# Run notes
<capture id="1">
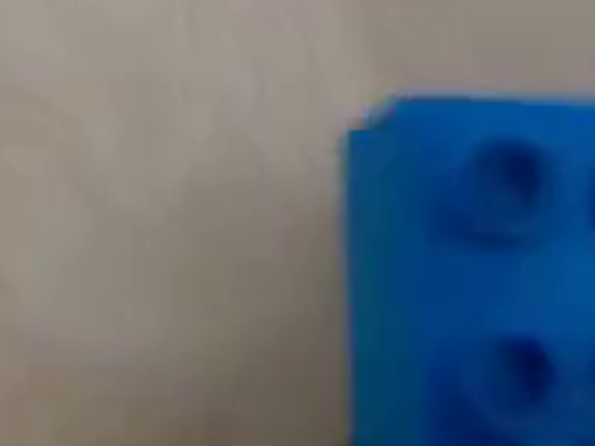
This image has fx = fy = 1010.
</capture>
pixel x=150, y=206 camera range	10.9 cm
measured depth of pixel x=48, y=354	10.9 cm
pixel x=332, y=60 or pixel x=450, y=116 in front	pixel x=450, y=116
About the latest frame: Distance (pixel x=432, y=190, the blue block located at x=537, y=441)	2.2 cm
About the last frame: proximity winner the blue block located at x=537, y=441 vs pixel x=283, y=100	the blue block located at x=537, y=441
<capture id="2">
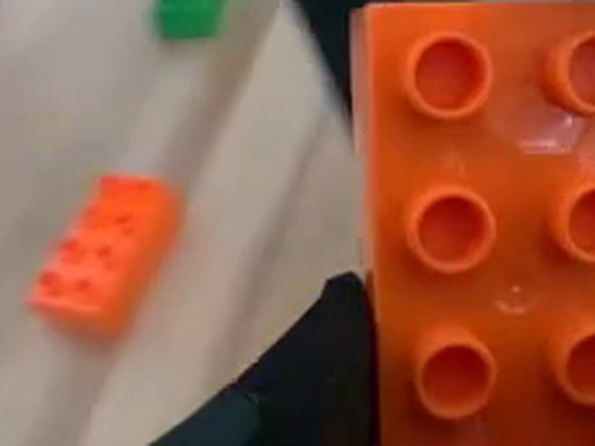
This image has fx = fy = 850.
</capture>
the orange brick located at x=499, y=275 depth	8.9 cm
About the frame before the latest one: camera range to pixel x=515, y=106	8.1 cm
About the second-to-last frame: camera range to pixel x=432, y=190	8.1 cm
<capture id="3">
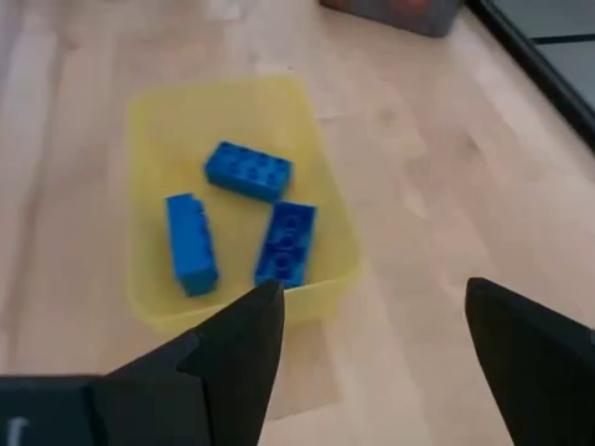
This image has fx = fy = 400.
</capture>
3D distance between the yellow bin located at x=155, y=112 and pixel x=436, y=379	27.0 cm
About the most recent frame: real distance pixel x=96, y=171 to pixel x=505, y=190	34.3 cm
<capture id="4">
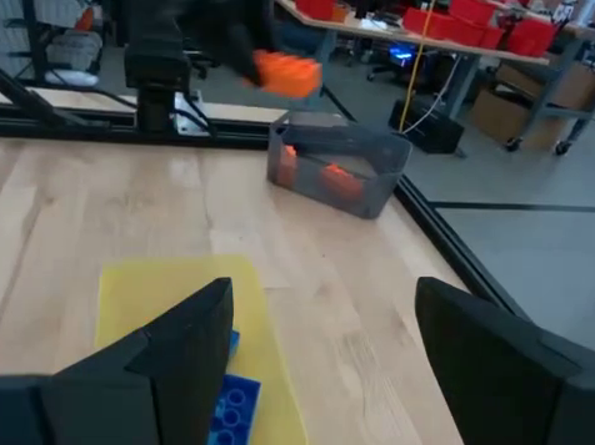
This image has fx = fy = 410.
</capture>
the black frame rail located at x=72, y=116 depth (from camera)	57.2 cm
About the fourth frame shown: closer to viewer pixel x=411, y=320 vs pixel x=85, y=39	pixel x=411, y=320
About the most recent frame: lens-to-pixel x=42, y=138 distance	55.5 cm
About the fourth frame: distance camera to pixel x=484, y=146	326.7 cm
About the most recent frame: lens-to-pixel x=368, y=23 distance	232.6 cm
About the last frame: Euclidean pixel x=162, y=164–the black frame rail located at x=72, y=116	15.4 cm
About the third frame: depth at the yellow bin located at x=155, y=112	30.7 cm
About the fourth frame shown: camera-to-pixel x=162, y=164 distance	56.9 cm
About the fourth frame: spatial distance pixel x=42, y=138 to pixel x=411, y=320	54.3 cm
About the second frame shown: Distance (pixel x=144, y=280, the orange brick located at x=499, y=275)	26.5 cm
